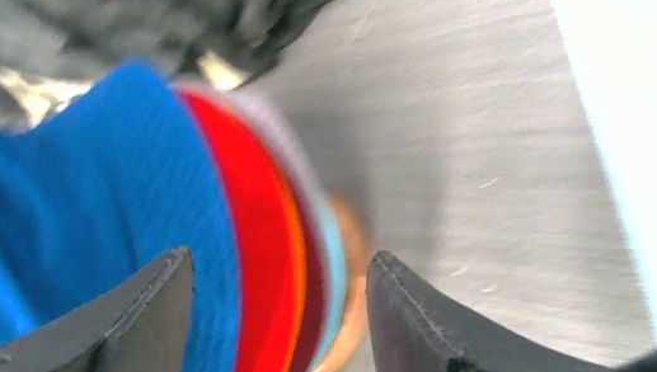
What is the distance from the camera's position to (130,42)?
451 millimetres

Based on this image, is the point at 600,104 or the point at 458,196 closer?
the point at 600,104

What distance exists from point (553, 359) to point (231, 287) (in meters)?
0.183

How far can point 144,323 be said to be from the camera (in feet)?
0.320

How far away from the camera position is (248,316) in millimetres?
256

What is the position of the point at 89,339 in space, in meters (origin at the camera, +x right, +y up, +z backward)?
(-0.037, -0.024, -0.081)

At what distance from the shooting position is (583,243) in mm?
303

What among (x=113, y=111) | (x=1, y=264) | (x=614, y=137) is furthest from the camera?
(x=614, y=137)

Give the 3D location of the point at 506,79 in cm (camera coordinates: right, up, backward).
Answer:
(10.9, 6.6, -35.1)

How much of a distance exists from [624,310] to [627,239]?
0.118 feet

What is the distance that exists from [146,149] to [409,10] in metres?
0.244

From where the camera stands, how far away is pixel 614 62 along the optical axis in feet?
1.018

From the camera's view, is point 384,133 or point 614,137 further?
point 384,133

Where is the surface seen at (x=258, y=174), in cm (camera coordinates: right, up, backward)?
(-3.4, 0.5, -26.2)

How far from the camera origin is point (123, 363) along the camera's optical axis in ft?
0.279

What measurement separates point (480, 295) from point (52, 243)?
0.783 ft

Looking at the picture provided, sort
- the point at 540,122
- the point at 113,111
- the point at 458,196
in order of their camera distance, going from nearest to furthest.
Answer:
the point at 113,111
the point at 540,122
the point at 458,196

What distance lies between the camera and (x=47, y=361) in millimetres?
71

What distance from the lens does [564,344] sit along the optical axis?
0.982 ft

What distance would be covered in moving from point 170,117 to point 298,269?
0.095m

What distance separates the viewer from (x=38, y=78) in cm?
50.1

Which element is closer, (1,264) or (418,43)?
(1,264)

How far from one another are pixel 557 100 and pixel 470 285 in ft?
0.390
